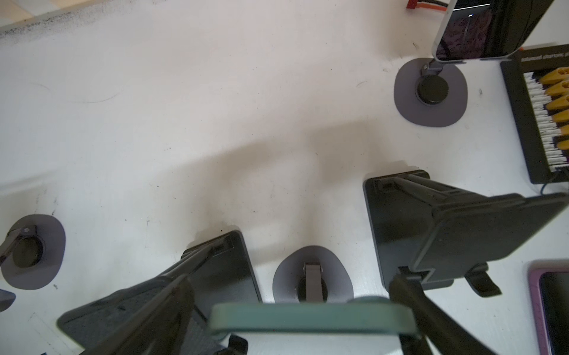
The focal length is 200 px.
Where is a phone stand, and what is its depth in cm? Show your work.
Position in the image: (431, 89)
Edge pixels: (394, 87), (467, 97)
Apparent size = √((467 - 394)² + (97 - 87)²) = 74 px
Actual size ≈ 8.3 cm
Distance = focal length · actual size / apparent size = 200 · 8.3 / 74 = 22.4 cm
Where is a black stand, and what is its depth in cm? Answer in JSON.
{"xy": [441, 230], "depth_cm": 10.9}
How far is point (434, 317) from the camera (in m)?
0.07
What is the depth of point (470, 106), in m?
0.23
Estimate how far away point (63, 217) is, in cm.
24.9
